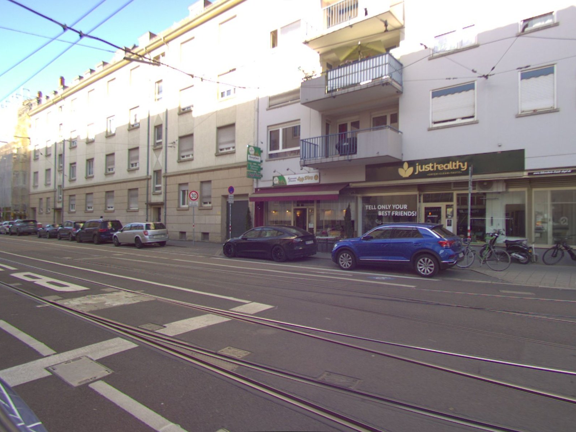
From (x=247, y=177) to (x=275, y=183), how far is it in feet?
5.00

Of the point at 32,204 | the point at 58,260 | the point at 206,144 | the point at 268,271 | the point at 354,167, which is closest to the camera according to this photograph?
the point at 268,271

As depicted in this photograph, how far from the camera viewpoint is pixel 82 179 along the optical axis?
35.3m

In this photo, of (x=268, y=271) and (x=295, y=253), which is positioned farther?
(x=295, y=253)

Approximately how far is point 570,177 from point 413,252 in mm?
7095

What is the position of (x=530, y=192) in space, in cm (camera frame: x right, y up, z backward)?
(924, 87, -1364)

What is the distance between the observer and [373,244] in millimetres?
11230

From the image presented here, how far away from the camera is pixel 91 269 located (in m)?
10.9

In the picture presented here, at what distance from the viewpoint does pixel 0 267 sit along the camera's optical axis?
1135 cm

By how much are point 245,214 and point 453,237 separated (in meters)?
13.3

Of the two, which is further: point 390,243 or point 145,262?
point 145,262

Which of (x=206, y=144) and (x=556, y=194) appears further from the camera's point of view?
(x=206, y=144)

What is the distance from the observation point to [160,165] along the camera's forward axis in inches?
1048

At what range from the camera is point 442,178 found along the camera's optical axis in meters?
13.9

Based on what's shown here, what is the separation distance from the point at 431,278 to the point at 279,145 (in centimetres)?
1182

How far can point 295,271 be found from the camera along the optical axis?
36.8ft

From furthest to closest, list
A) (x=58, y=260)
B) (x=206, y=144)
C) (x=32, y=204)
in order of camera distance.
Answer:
(x=32, y=204), (x=206, y=144), (x=58, y=260)

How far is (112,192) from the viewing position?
31356mm

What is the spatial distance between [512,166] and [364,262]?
6.24 metres

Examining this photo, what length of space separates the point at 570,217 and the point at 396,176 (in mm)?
6140

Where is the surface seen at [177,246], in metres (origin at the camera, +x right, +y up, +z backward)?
(-6.57, -1.78, -21.41)

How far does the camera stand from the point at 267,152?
19.8 meters

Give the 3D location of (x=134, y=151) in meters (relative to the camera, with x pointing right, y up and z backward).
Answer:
(-12.59, 5.11, -29.47)
